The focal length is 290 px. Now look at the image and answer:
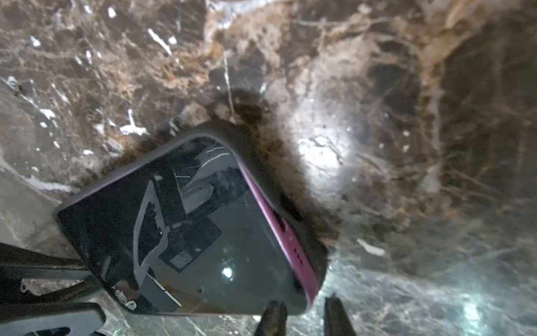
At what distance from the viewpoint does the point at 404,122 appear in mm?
73

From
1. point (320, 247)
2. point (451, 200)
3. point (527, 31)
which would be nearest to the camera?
point (527, 31)

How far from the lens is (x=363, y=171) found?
0.086 metres

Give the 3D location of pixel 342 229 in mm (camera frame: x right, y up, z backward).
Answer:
(27, -20, -100)

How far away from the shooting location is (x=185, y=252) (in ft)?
0.419

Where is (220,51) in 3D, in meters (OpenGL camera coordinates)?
(-0.014, 0.034, -0.091)

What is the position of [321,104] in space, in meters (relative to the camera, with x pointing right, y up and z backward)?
(0.016, 0.017, -0.082)

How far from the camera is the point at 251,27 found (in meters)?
0.082

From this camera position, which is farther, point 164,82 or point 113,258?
point 113,258

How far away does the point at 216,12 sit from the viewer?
0.085 m

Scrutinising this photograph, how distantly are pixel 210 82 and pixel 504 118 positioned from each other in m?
0.085

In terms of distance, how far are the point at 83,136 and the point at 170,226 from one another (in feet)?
0.215

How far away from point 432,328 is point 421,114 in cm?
7.8

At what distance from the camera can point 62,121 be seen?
0.152m

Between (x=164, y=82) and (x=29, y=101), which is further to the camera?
(x=29, y=101)

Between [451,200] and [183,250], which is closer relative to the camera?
[451,200]

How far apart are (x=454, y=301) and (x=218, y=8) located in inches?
4.57

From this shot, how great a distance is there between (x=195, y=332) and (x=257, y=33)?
0.180 meters

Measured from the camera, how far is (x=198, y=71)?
0.098 meters

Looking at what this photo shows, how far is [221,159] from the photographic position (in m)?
0.096

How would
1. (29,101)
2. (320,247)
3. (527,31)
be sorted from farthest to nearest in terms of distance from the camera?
(29,101) → (320,247) → (527,31)

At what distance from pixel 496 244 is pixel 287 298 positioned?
0.071 metres

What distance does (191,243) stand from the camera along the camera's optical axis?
0.401 feet
